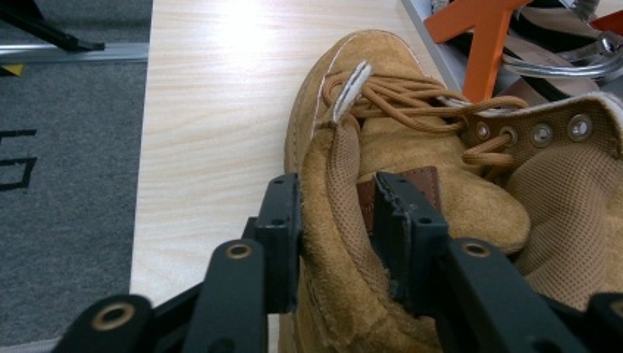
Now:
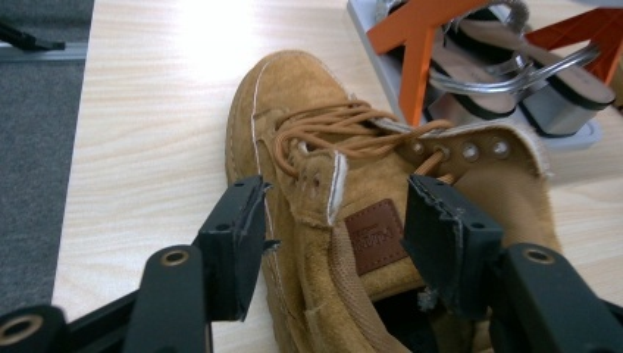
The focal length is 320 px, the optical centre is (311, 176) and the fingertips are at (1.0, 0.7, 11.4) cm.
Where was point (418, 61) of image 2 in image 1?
[489, 46]
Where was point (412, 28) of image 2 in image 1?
[483, 12]
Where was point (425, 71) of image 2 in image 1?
[498, 56]
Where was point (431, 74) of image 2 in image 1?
[504, 59]
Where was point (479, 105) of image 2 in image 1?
[558, 89]
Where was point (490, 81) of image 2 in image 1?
[569, 66]
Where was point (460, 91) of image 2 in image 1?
[537, 75]
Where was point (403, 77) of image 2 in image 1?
[469, 64]
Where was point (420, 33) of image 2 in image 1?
[494, 16]
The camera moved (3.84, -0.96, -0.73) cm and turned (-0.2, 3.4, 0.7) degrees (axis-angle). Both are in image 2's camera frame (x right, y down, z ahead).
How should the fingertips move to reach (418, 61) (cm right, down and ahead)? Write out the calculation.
Match in image 1: (489, 46)
Lens distortion: small
With the camera's turn undone = (489, 46) rotated by (0.2, -3.4, -0.7) degrees = (464, 47)
Shift in x = 464 − 418 = 46 px
Pixels from centre = 464 − 311 = 153 px
Depth = (focal length × move right − pixels from centre × move ahead) / shift = (320 × 3.84 − 153 × (-0.73)) / 46 = (1228.8 − (-111.69)) / 46 = 1340.49 / 46 = 29.1 cm
Right of the camera = (x − centre x) × depth / focal length = (418 − 311) × 29.1 / 320 = 9.7 cm
Down from the camera = (y − centre y) × depth / focal length = (61 − 176) × 29.1 / 320 = -10.5 cm
From the fingertips = (right, down, depth) − fingertips = (9.7, -10.5, 29.1) − (1.0, 0.7, 11.4) = (8.7, -11.2, 17.7) cm
Is that point where the fingertips would close? no
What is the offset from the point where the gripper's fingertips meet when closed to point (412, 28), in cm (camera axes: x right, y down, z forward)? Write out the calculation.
Match in image 1: (483, 12)
Lens distortion: small
With the camera's turn undone = (483, 12) rotated by (0.2, -3.4, -0.7) degrees = (458, 13)
Shift in x = 458 − 412 = 46 px
Pixels from centre = 458 − 311 = 147 px
Depth = (focal length × move right − pixels from centre × move ahead) / shift = (320 × 3.84 − 147 × (-0.73)) / 46 = (1228.8 − (-107.31)) / 46 = 1336.11 / 46 = 29.0 cm
Right of the camera = (x − centre x) × depth / focal length = (412 − 311) × 29.0 / 320 = 9.2 cm
Down from the camera = (y − centre y) × depth / focal length = (28 − 176) × 29.0 / 320 = -13.4 cm
From the fingertips = (right, down, depth) − fingertips = (9.2, -13.4, 29.0) − (1.0, 0.7, 11.4) = (8.2, -14.1, 17.6) cm
Is that point where the fingertips would close? no
